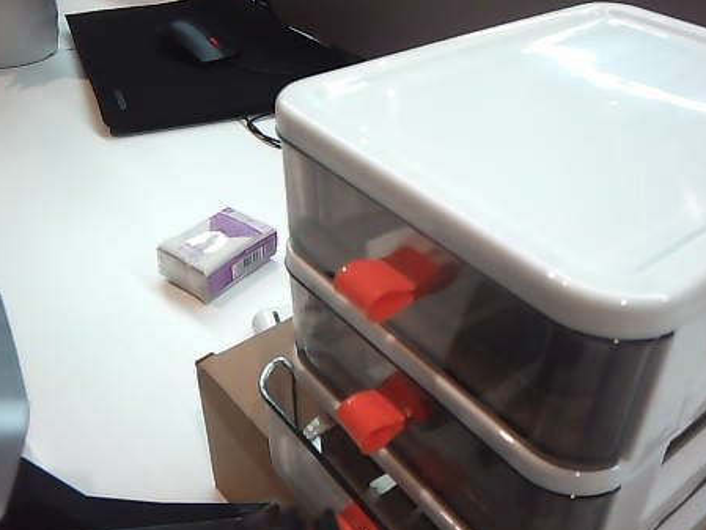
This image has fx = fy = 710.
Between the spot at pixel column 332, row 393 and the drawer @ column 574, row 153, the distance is 12cm.
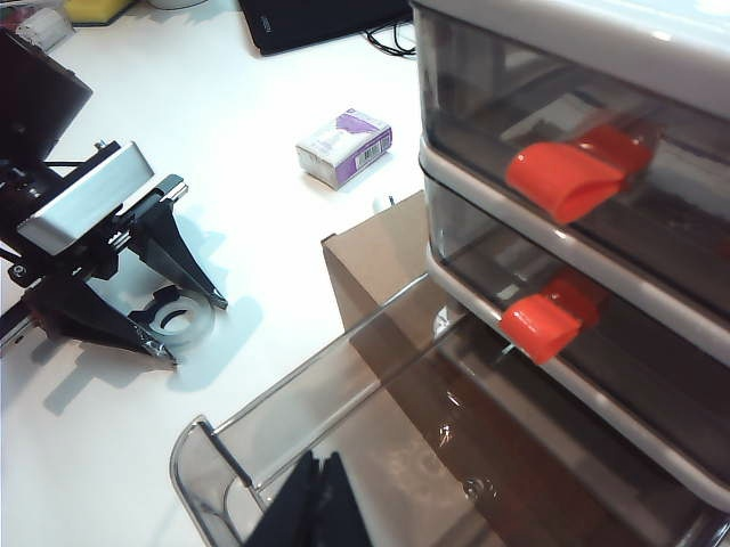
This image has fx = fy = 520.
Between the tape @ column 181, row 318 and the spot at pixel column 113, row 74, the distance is 46cm.
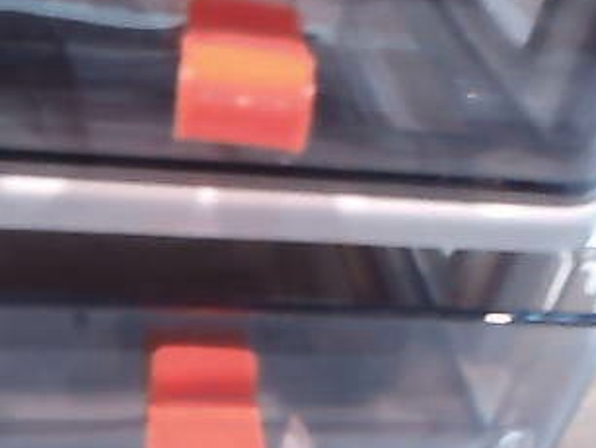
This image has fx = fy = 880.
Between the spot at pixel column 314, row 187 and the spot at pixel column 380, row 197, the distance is 1cm.
